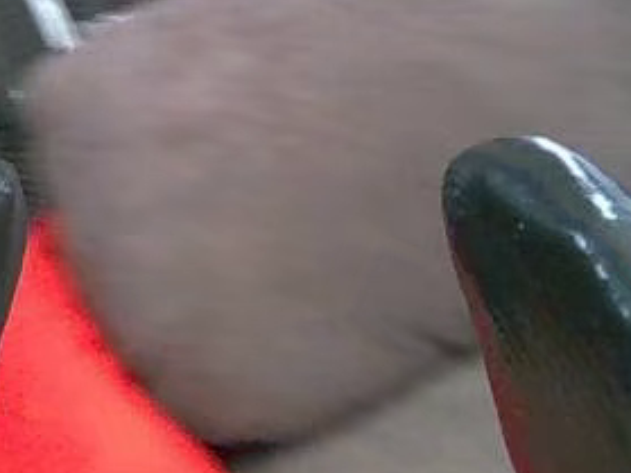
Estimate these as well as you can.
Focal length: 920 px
The camera is separated from the spot at pixel <57, 465> by 43.6cm.
The camera sees the spot at pixel <39, 130> at a depth of 51.3cm.
The distance from the camera to the spot at pixel <240, 152> is 45.7cm.
The camera depth at the spot at pixel <358, 451> is 46.9cm.
In this image, the depth of the spot at pixel <308, 26> is roughly 50.7cm.
Between the spot at pixel <57, 465> and the spot at pixel <39, 130>, the distance is 18.8cm.
Straight-line distance, the spot at pixel <50, 383> to the spot at pixel <358, 451>: 15.7cm.
